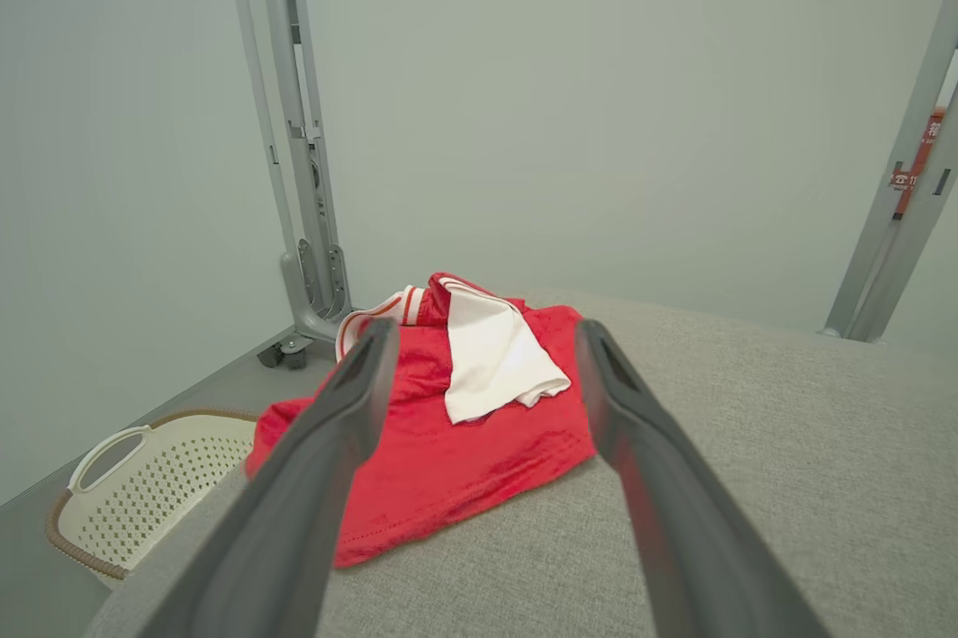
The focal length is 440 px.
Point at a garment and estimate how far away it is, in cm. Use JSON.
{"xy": [486, 426], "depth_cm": 30.3}
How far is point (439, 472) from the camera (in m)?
0.267
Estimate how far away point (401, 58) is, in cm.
78.1
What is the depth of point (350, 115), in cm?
87.3
